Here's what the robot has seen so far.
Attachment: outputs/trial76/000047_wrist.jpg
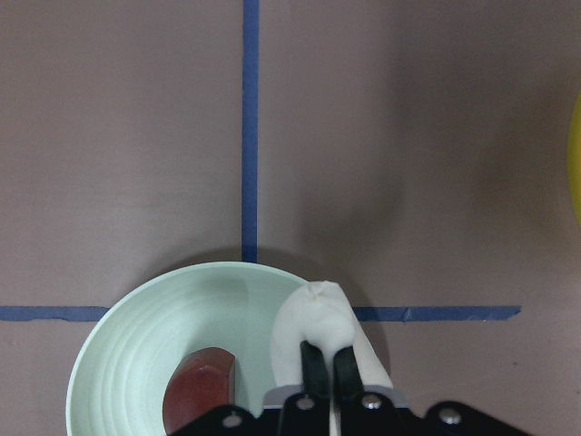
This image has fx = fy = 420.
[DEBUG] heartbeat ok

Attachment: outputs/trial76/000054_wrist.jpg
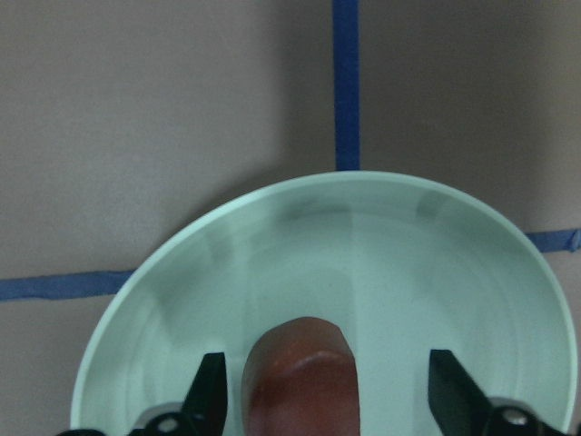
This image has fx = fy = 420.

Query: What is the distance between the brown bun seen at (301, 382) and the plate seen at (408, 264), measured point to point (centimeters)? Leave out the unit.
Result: 6.7
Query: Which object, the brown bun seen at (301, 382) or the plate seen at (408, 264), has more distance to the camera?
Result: plate
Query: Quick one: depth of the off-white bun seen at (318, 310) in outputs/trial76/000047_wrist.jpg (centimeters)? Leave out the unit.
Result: 17.1
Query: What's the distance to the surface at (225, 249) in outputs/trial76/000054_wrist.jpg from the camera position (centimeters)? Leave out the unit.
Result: 15.7
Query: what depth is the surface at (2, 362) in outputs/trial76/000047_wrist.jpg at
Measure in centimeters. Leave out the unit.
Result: 27.8
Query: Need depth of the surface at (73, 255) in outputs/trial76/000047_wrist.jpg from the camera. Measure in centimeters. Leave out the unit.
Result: 27.2
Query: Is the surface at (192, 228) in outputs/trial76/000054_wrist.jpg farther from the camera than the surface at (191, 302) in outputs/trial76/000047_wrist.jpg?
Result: no
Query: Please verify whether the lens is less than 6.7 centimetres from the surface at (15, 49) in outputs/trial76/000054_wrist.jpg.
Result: no
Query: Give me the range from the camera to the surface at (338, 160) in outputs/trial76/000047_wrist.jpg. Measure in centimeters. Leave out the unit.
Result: 27.3
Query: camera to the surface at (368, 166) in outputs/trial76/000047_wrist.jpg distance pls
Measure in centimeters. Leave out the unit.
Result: 27.4
